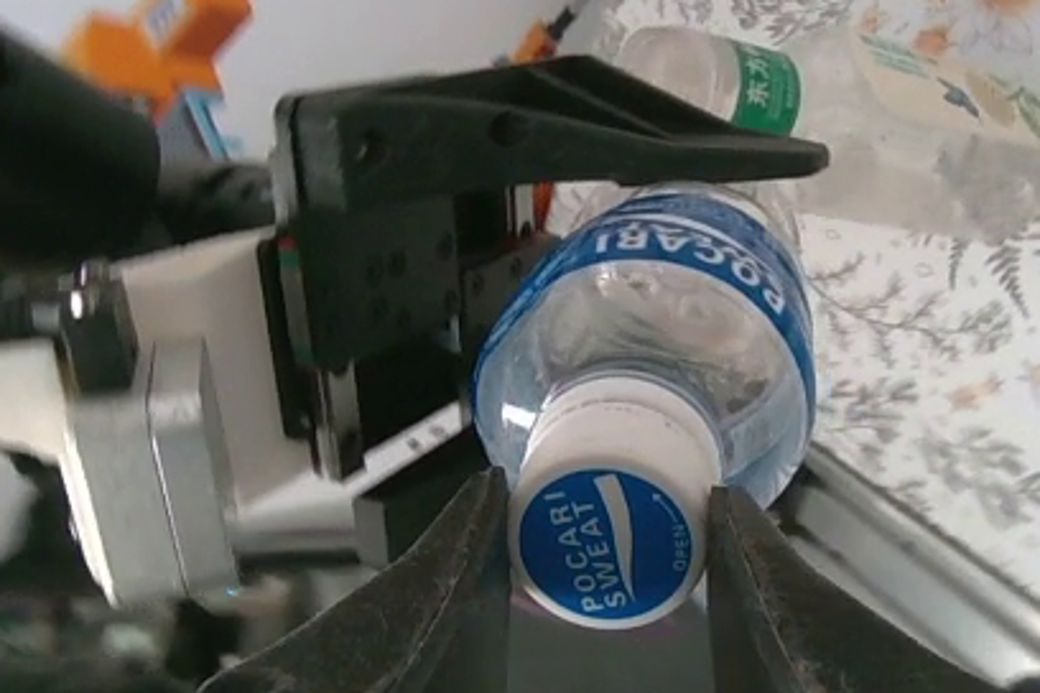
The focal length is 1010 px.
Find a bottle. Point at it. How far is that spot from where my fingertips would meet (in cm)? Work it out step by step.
Where the fingertips would meet: pixel (615, 497), depth ≈ 14.9 cm
Bottle: pixel (648, 365), depth ≈ 16.9 cm
Forward = object depth - fingertip depth = 16.9 - 14.9 = 2.0 cm
Right of the fingertips ≈ 0.5 cm
Down from the fingertips ≈ -2.0 cm
Total distance = sqrt(forward^2 + right^2 + down^2) = sqrt(2.0^2 + 0.5^2 + (-2.0)^2) = 2.9 cm
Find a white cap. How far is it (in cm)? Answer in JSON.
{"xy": [607, 510], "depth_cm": 12.5}
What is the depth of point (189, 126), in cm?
70.2
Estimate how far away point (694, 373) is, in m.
0.173
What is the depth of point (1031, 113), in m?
0.416
